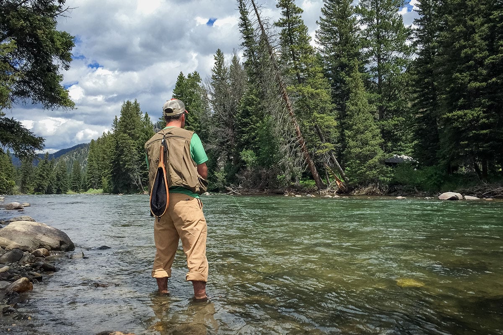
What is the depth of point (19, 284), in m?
3.889
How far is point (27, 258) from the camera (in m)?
5.516
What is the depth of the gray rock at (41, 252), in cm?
613.7
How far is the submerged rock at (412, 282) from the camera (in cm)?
393.8
